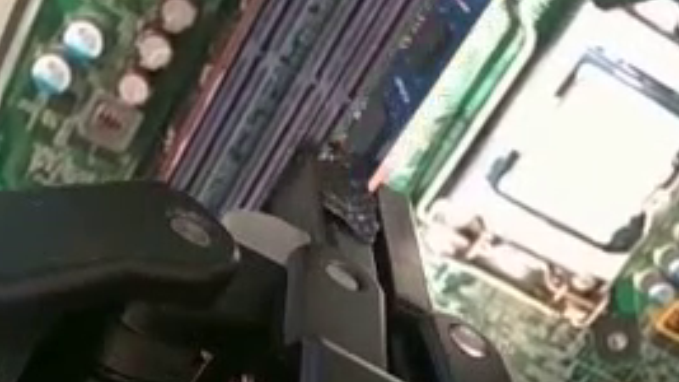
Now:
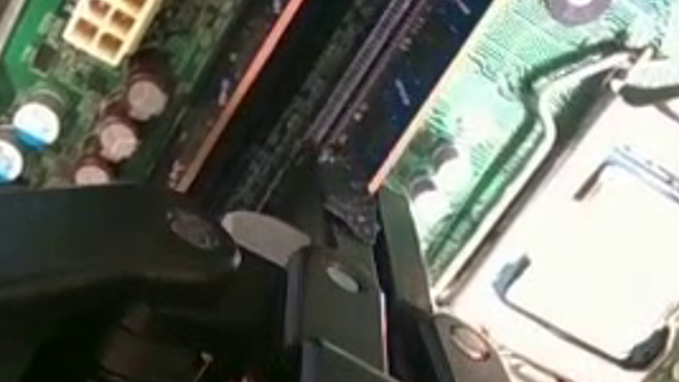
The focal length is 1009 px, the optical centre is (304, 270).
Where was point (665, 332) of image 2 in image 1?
[642, 217]
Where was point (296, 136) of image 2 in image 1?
[308, 49]
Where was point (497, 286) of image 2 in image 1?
[489, 178]
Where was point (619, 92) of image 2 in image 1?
out of view
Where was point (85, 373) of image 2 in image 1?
on the gripper
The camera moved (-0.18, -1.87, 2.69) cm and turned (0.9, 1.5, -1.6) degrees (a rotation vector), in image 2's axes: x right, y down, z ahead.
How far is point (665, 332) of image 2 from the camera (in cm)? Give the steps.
Same point in image 1: (642, 217)
Lens distortion: small
Without the rotation = (642, 217) rotated by (-0.9, -1.5, 1.6) degrees = (614, 242)
Shift in y = 242 − 332 = -90 px
Pixels from centre = 242 − 270 = -28 px
Depth = (focal length × move down − pixels from centre × move ahead) / shift = (1009 × (-1.87) − (-28) × 2.69) / (-90) = (-1886.83 − (-75.32)) / (-90) = -1811.51 / (-90) = 20.1 cm
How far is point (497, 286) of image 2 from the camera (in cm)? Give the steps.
Same point in image 1: (489, 178)
Lens distortion: small
Without the rotation = (489, 178) rotated by (-0.9, -1.5, 1.6) degrees = (464, 199)
Shift in y = 199 − 286 = -87 px
Pixels from centre = 199 − 270 = -71 px
Depth = (focal length × move down − pixels from centre × move ahead) / shift = (1009 × (-1.87) − (-71) × 2.69) / (-87) = (-1886.83 − (-190.99)) / (-87) = -1695.84 / (-87) = 19.5 cm
